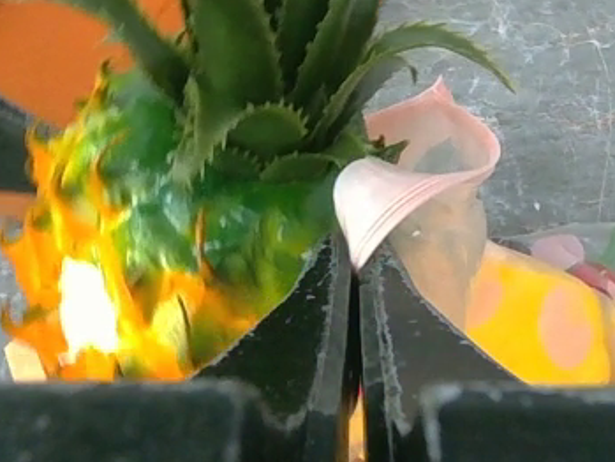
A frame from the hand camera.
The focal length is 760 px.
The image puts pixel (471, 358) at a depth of nine centimetres.
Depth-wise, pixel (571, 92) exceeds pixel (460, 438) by thirty-eight centimetres.
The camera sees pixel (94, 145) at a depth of sixteen centimetres.
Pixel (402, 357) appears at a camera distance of nine centimetres.
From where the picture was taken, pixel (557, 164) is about forty centimetres away.
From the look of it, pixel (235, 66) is fourteen centimetres from the camera.
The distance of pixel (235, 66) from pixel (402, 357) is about seven centimetres.
